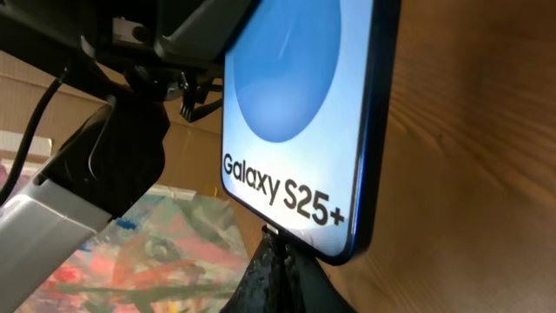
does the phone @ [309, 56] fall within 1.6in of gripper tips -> No.
